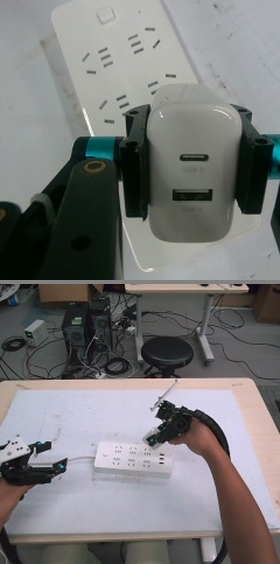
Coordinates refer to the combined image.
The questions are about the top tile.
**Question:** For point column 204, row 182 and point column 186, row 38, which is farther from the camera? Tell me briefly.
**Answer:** Point column 186, row 38, I'd say.

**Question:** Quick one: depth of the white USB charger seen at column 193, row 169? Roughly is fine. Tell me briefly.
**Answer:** That's 86 mm.

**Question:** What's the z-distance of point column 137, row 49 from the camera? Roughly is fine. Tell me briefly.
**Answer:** I'd estimate 192 mm.

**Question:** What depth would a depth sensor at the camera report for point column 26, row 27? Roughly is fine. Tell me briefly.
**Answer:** About 253 mm.

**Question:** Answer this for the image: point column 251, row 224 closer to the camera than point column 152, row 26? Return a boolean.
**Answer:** True

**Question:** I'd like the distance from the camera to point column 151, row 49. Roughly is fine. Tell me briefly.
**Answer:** Roughly 189 mm.

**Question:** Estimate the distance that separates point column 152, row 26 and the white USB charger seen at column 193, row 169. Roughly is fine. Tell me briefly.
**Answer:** My estimate is 144 mm.

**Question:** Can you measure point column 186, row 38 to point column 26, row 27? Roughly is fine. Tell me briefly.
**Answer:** I get 154 mm.

